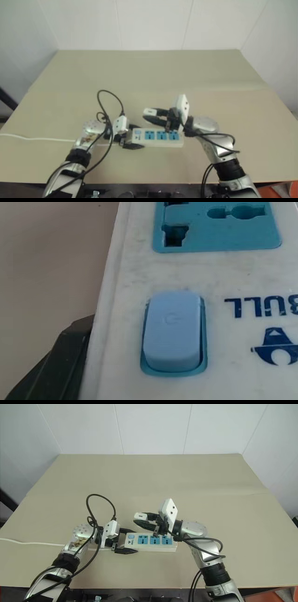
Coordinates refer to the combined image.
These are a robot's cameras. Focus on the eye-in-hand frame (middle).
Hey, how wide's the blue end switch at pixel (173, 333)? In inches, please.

I'd put it at 0.5 inches.

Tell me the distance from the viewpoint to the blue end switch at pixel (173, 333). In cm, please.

It's about 6.5 centimetres away.

